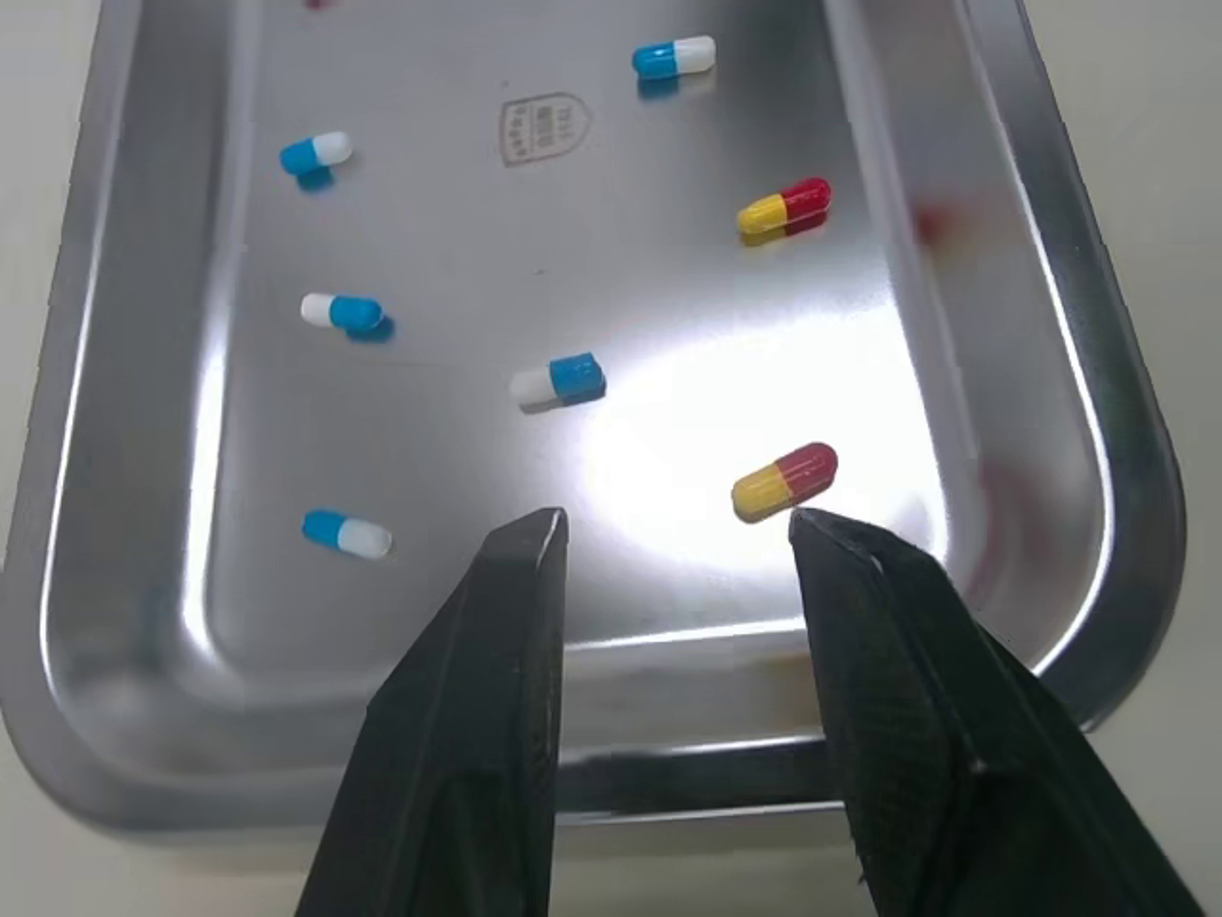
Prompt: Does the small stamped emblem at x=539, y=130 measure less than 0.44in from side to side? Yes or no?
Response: no

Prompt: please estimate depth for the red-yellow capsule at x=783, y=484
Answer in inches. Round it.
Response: 6in

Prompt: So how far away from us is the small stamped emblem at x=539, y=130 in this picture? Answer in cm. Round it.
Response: 18cm

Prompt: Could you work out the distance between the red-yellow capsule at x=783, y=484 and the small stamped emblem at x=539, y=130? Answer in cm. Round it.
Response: 11cm

